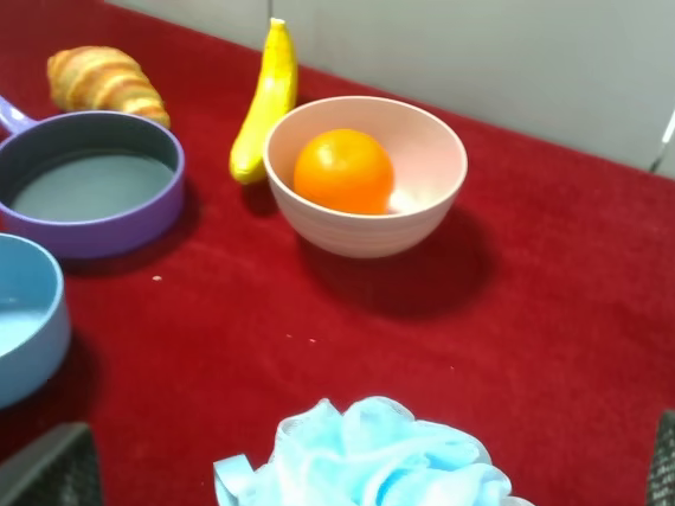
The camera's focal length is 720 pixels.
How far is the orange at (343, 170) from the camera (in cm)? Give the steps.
Physical size ≈ 7.3 cm
Opposite edges: (297, 161), (393, 180)
Apparent size = √((393 − 297)² + (180 − 161)²) = 98 px
Distance = focal length × physical size / apparent size = 720 × 7.3 / 98 = 53.6 cm
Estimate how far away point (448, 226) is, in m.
0.583
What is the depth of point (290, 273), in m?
0.534
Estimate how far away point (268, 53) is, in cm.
66.0
